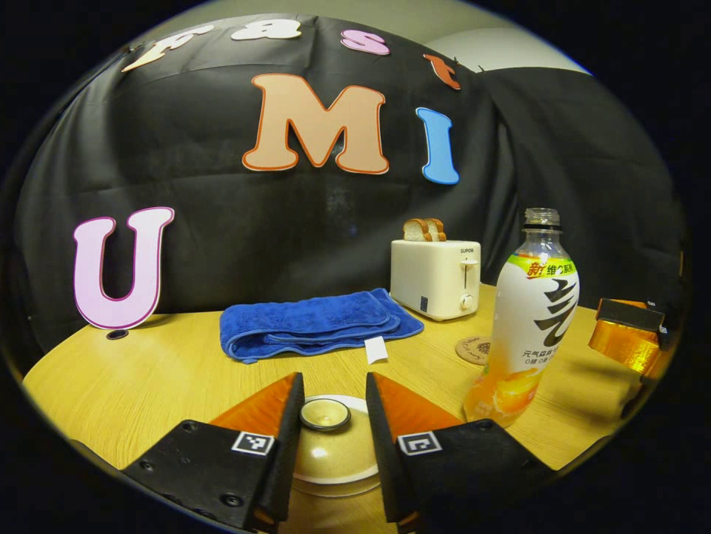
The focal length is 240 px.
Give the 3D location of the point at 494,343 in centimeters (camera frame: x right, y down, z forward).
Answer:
(10.3, 6.2, 14.5)

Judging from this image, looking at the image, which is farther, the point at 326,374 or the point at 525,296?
the point at 326,374

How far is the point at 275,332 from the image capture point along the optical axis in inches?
12.42

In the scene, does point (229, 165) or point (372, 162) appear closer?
point (229, 165)

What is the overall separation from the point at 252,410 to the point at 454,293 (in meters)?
0.401

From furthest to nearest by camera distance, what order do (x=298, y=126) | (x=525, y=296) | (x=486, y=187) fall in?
(x=486, y=187), (x=298, y=126), (x=525, y=296)

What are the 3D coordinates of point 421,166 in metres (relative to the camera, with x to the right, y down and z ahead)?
(0.194, -0.323, 0.603)

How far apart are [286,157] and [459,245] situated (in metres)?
0.403

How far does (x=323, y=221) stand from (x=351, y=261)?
12.9 centimetres

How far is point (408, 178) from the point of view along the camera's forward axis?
1.932 feet

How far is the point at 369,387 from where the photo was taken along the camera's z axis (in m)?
0.126

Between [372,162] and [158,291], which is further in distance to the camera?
[372,162]

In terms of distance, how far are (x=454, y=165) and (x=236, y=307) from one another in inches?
30.01

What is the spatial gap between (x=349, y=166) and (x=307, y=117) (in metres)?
0.171

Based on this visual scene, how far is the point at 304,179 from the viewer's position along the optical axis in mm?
479

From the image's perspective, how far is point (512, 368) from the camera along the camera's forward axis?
12.2 centimetres

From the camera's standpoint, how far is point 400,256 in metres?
0.536

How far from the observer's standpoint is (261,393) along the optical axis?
4.08 inches

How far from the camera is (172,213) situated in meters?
0.379

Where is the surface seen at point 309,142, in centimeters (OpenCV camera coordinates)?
(-9.7, -31.5, 45.5)

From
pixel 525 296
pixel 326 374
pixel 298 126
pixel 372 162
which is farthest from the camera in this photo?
pixel 372 162

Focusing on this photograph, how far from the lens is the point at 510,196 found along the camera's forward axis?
2.278 feet

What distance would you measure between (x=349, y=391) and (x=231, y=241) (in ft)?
1.344
